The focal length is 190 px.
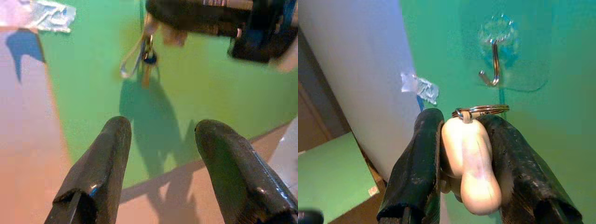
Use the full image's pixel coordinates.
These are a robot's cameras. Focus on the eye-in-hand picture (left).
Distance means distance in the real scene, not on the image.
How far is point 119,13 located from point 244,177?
185 mm

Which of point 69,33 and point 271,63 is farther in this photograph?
point 69,33

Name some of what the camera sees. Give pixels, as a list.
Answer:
- keys [148, 59]

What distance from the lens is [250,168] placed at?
0.06 m

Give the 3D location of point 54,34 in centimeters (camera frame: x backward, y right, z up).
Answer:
(-16.9, -8.6, 6.8)

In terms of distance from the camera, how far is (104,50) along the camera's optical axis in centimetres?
19.8

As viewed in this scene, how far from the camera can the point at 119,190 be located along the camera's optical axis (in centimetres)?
7.8

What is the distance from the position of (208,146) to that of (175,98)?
18.5cm

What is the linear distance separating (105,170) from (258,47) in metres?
0.12

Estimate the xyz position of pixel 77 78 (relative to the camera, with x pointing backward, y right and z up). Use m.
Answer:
(-0.196, -0.076, 0.034)

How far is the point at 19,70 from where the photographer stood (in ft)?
0.56

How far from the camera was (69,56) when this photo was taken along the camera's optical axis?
7.26 inches

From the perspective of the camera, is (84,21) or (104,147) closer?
(104,147)

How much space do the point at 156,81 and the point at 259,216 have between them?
0.647 feet

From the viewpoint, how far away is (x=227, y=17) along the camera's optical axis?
4.72 inches

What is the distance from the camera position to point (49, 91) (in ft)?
0.62

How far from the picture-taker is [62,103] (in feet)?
0.66

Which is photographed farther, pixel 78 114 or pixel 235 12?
pixel 78 114
